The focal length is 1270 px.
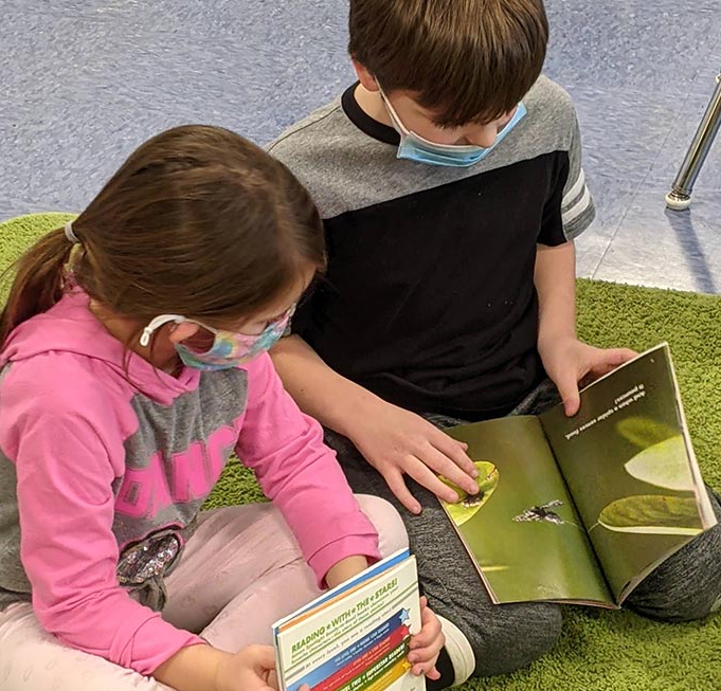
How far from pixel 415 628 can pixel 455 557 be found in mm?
187

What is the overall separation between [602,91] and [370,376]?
3.28 ft

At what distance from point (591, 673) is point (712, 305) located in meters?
0.61

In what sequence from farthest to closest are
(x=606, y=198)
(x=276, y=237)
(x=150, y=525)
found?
(x=606, y=198) → (x=150, y=525) → (x=276, y=237)

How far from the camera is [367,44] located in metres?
1.03

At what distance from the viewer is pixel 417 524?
3.83 feet

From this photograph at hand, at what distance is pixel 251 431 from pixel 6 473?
0.71ft

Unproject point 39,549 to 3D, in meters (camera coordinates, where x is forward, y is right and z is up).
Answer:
(0.93, -0.24, -0.15)

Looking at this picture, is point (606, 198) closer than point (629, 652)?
No

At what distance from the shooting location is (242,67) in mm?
2078

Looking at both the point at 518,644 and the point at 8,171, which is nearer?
the point at 518,644

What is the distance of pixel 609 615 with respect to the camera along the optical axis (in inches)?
48.2

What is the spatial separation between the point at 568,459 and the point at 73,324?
508 millimetres

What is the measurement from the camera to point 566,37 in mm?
2171

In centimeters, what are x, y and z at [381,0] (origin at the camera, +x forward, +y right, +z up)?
(102, 2, 27)

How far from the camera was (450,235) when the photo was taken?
1.17 m

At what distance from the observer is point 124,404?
94 cm

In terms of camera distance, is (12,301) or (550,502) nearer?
(12,301)

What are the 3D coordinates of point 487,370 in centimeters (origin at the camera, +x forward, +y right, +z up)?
(126, 13, -3)

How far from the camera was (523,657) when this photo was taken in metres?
1.14

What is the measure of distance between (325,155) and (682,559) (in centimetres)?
49

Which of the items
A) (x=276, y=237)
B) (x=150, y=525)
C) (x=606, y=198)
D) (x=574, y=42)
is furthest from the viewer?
(x=574, y=42)

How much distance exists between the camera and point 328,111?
1154 mm
